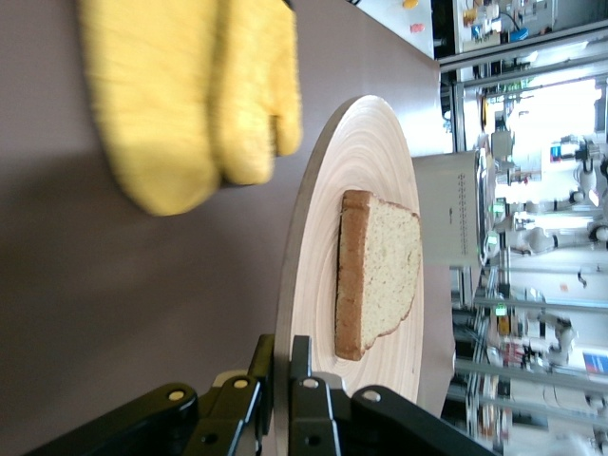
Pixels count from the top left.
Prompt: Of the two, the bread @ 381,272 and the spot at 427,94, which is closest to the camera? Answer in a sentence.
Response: Checking the bread @ 381,272 against the spot at 427,94, the one with less depth is the bread @ 381,272.

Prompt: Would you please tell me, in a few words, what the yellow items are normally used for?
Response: Protecting hands from hot items

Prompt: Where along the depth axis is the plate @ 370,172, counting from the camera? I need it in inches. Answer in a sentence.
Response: The plate @ 370,172 lies at roughly 10.2 in from the camera.

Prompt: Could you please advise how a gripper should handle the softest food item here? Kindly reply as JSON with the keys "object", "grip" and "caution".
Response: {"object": "slice of bread", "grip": "pinch it gently across its thin side, by the crust", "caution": "use light force so it does not squash or tear"}

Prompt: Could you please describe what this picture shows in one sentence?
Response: A black gripper is at the edge of a round wooden board holding a slice of bread, with yellow oven mitts on the brown table, a white appliance that looks like a toaster nearby, and a lab with robot arms in the background.

